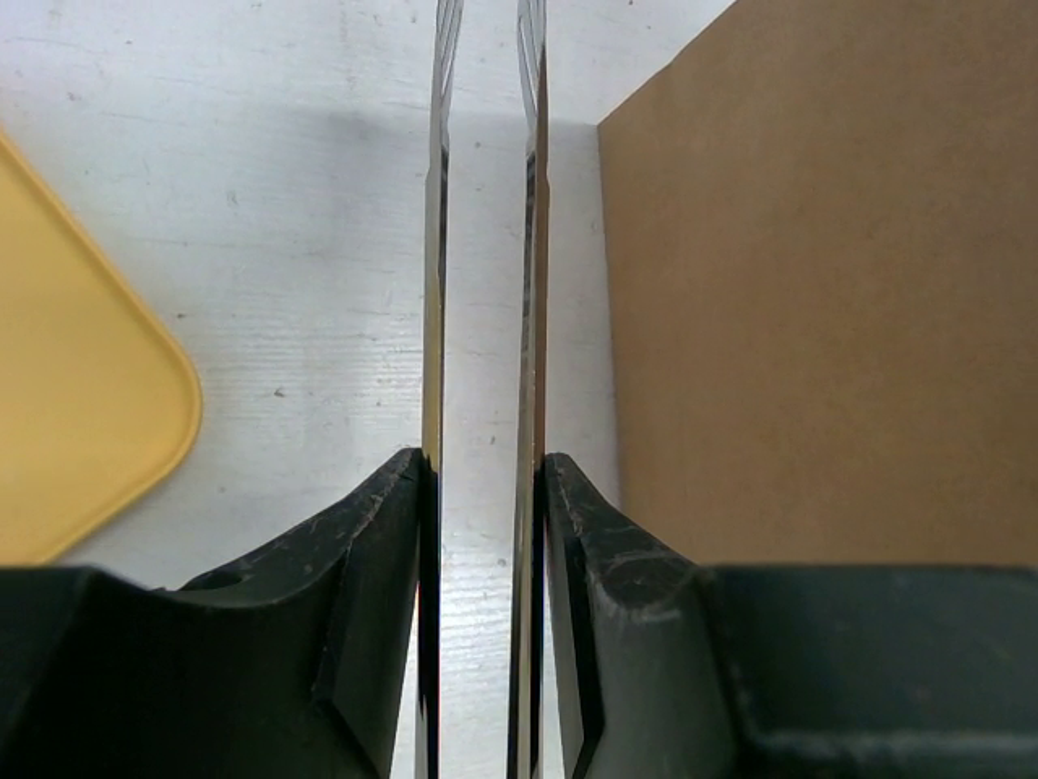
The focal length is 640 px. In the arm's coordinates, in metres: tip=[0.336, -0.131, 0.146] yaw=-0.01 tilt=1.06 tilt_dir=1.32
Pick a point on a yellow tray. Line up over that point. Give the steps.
Yellow tray: pixel (99, 388)
Going straight down, the gripper lands at: (372, 469)
Error right in the image ≈ -0.102 m
Error up in the image ≈ 0.028 m
Image right, in the arm's axes = (cos(yaw), sin(yaw)) = (cos(-0.01), sin(-0.01)) = (1.000, -0.010)
Image up, in the arm's axes = (-sin(yaw), cos(yaw)) = (0.010, 1.000)
Move = error right · image right + error up · image up = -0.102 · (1.000, -0.010) + 0.028 · (0.010, 1.000) = (-0.102, 0.029) m
New position = tip + move = (0.336, -0.131) + (-0.102, 0.029) = (0.234, -0.102) m
Distance to move = √((-0.102)² + 0.029²) = 0.106 m
Lined up already (within 0.02 m)? 0.106 ≥ 0.02, so no
